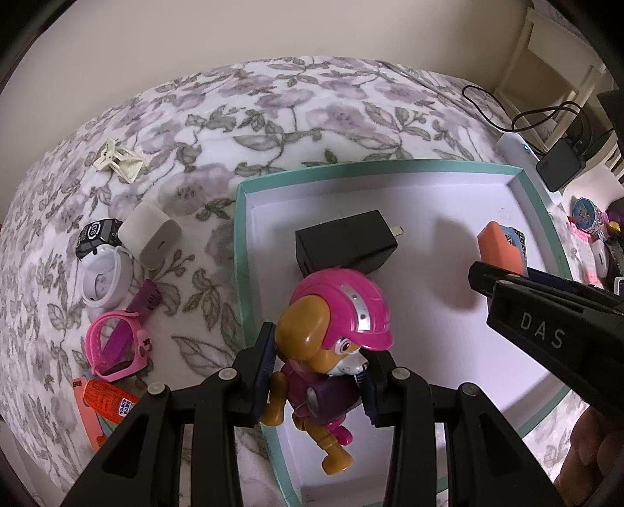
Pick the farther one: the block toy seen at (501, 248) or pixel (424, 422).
The farther one is the block toy seen at (501, 248).

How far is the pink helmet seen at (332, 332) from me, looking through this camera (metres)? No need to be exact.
It's roughly 0.08 metres from the lens.

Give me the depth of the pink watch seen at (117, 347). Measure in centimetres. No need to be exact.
13 centimetres from the camera.

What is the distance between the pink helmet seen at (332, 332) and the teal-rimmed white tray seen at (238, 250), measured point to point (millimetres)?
Looks like 86 millimetres.

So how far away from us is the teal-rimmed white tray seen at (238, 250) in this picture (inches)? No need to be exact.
Its depth is about 5 inches.

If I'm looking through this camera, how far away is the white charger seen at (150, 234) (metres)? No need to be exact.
I'd say 0.15 metres.

